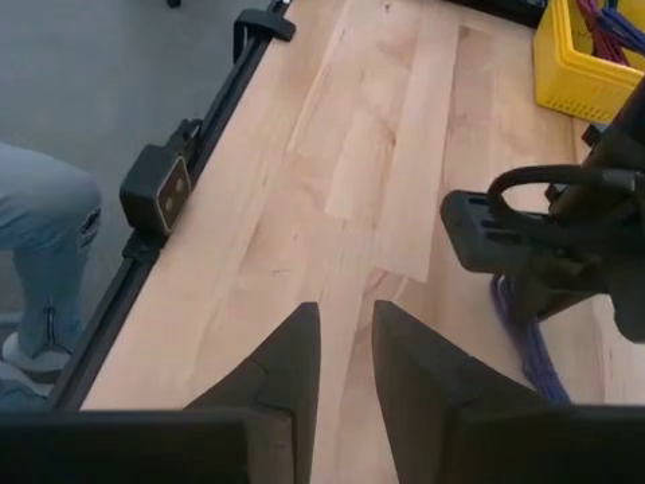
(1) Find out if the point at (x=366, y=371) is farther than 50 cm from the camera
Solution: no
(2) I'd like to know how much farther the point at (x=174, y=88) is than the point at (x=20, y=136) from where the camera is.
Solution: Close to 22.5 cm.
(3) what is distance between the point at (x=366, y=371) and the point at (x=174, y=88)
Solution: My estimate is 155.7 cm.
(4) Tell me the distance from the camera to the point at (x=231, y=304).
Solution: Approximately 29.9 cm.
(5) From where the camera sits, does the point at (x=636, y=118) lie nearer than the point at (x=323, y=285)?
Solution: yes
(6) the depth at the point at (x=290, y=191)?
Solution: Roughly 35.9 cm.
